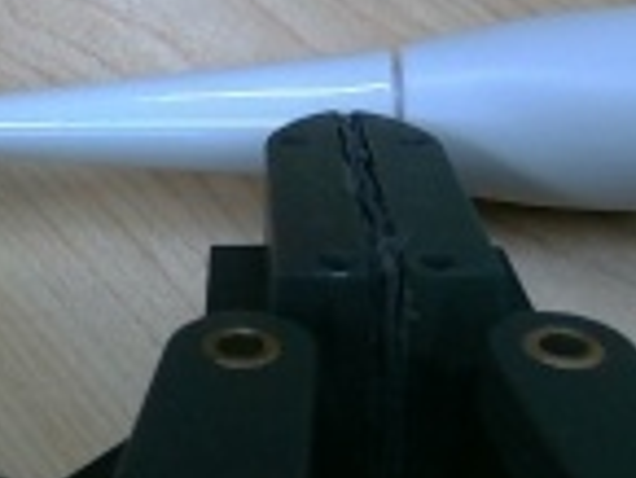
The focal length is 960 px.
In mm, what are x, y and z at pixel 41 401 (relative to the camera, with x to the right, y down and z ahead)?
(-33, 19, 116)

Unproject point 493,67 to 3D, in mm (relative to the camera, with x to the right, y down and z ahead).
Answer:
(17, -17, 92)

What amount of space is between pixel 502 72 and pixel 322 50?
0.04 metres

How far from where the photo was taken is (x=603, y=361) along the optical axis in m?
0.07

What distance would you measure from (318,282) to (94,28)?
70mm

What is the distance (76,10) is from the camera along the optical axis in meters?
0.13

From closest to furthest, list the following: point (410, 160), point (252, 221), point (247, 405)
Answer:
point (247, 405) < point (410, 160) < point (252, 221)

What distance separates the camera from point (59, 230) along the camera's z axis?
12.2cm

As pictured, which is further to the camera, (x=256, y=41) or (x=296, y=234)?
(x=256, y=41)

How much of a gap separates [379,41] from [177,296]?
0.04m

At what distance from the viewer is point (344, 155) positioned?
0.296ft

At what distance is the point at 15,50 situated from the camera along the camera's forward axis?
0.13 metres

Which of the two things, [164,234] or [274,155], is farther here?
[164,234]

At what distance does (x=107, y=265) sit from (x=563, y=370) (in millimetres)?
67

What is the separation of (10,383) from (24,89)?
3.9cm

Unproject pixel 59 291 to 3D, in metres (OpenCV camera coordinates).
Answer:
(-0.033, 0.006, 0.120)

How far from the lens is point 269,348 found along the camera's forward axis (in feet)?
0.24

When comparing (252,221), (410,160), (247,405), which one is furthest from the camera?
(252,221)

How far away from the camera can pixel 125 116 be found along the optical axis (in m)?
0.09

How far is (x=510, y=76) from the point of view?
0.301ft

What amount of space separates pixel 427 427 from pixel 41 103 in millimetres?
60

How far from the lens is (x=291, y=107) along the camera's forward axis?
0.09 m

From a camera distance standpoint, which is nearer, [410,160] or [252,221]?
[410,160]
